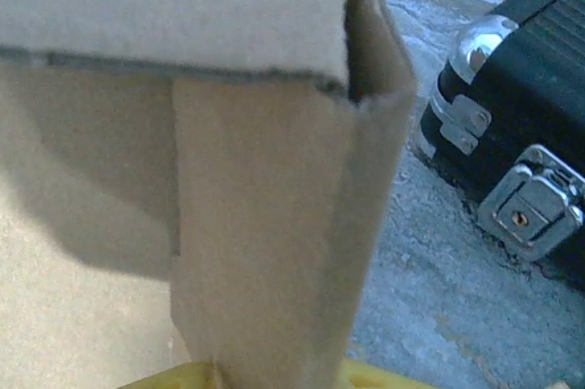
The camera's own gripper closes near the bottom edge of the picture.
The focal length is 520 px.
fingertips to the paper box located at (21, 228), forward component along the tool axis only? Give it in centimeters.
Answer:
2.5 centimeters.
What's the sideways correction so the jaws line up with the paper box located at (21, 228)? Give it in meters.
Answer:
0.051 meters to the left, roughly.
